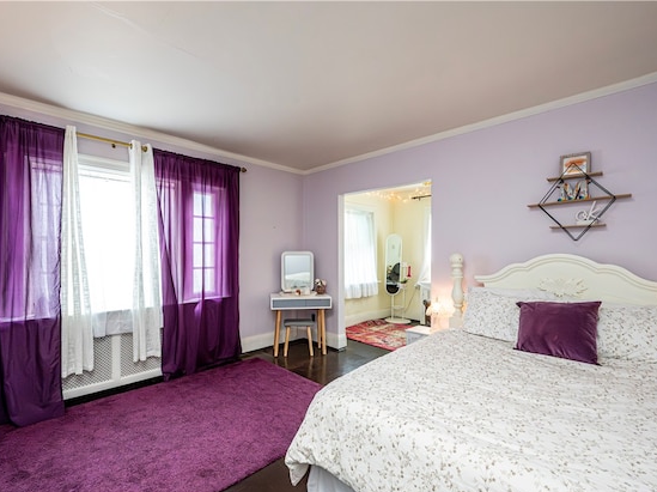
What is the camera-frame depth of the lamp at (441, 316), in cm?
322.4
